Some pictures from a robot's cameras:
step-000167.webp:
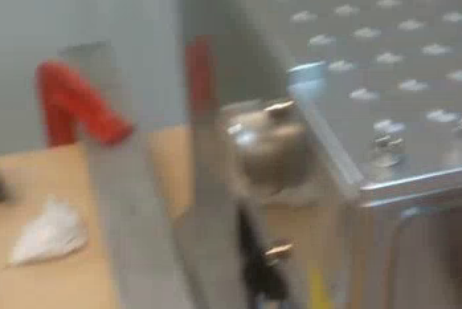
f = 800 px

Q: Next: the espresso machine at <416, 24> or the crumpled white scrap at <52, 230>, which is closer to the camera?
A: The espresso machine.
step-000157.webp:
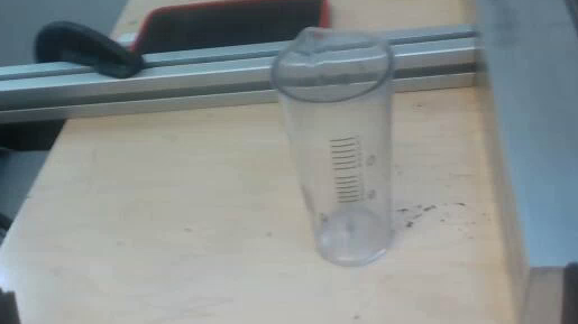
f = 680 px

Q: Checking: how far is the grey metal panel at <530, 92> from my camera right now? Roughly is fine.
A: About 35 cm.
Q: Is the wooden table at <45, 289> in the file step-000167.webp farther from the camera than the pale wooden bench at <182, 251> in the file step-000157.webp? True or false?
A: True.
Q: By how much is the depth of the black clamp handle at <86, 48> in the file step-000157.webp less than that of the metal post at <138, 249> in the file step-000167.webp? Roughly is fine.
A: 10 cm.
